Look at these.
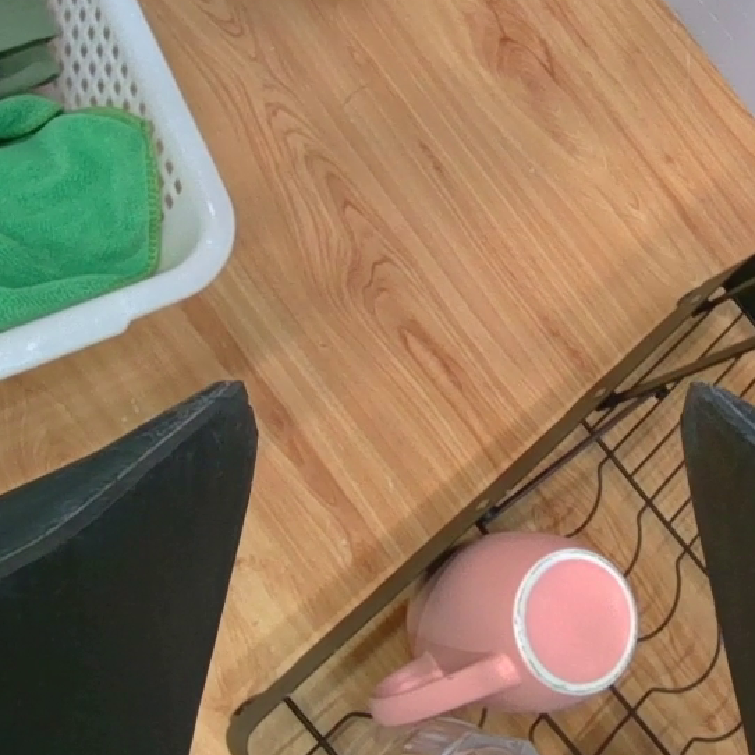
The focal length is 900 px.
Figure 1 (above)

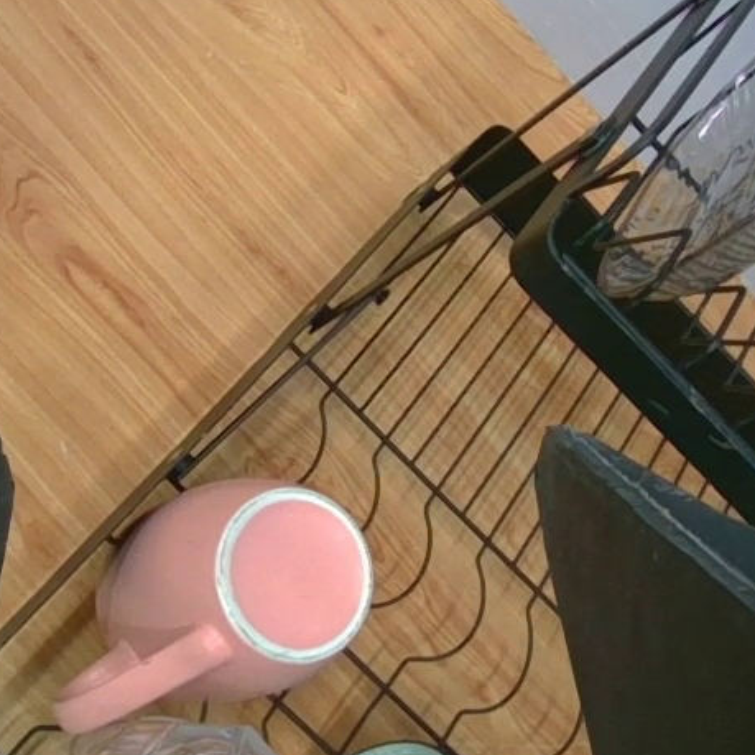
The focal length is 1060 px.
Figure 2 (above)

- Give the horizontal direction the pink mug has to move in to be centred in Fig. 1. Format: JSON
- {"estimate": "left"}
